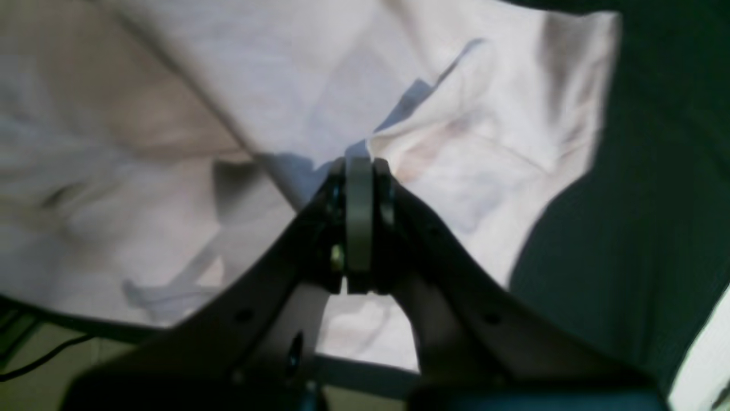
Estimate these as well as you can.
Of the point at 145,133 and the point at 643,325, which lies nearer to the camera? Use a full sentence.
Of the point at 145,133 and the point at 643,325, nearest the camera position is the point at 145,133.
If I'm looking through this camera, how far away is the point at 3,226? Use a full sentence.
From where the picture was taken, the point at 3,226 is about 15.2 cm away.
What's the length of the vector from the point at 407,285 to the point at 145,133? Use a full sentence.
The point at 145,133 lies at a distance from the point at 407,285 of about 14.9 cm.
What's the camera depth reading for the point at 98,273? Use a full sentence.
From the lens, the point at 98,273 is about 16.7 cm away.
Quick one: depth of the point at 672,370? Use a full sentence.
The depth of the point at 672,370 is 31.0 cm.
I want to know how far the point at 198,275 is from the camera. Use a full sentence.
The camera's distance to the point at 198,275 comes out to 17.6 cm.
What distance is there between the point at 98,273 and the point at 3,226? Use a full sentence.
The Euclidean distance from the point at 98,273 to the point at 3,226 measures 4.7 cm.
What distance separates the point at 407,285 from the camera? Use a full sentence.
Looking through the camera, the point at 407,285 is about 8.6 cm away.
